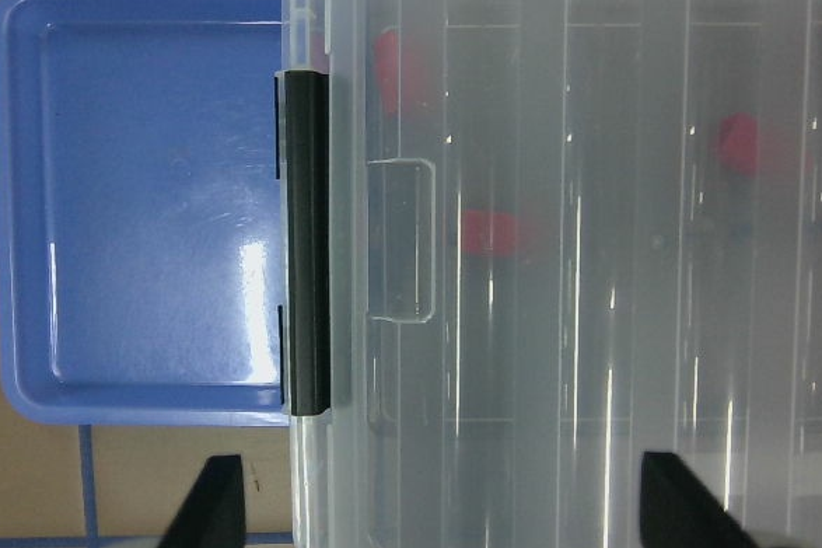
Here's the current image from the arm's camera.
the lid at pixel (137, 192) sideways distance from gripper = 21.6 cm left
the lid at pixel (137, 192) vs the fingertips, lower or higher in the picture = higher
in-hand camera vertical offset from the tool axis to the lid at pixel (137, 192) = 4.7 cm up
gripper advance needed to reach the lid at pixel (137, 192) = 35.6 cm
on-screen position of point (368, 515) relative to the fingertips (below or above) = below
